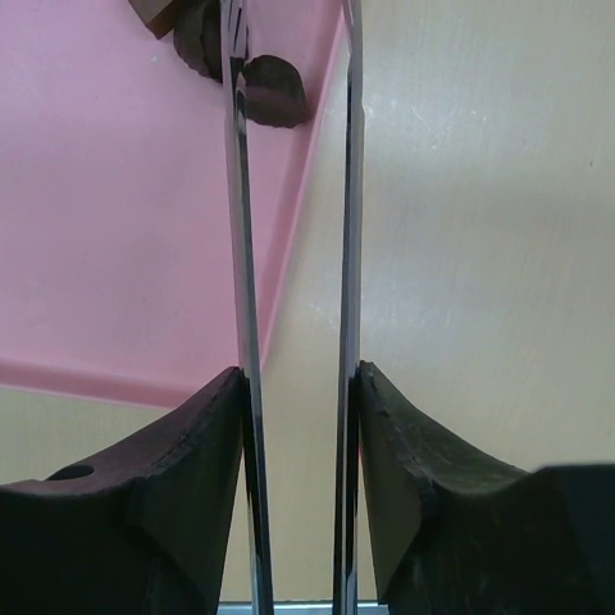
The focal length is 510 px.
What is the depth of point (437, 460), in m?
0.08
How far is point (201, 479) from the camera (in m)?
0.09
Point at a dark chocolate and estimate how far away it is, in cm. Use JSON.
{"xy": [269, 90], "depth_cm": 18.4}
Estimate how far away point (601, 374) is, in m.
0.27
